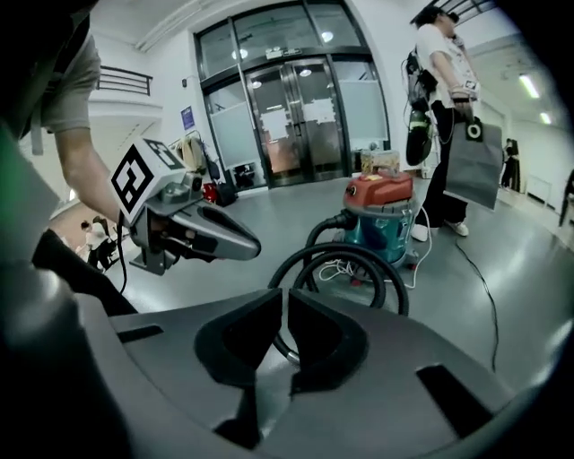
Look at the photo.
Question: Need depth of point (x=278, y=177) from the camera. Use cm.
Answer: I'd estimate 277.5 cm.

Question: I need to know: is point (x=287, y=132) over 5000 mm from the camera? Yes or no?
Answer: No

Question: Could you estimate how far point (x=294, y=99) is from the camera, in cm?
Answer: Roughly 199.6 cm from the viewpoint.

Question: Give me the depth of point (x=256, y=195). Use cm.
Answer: Roughly 262.3 cm from the viewpoint.

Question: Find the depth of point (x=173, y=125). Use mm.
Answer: It's 2059 mm away.

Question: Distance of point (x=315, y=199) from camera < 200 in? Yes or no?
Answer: Yes

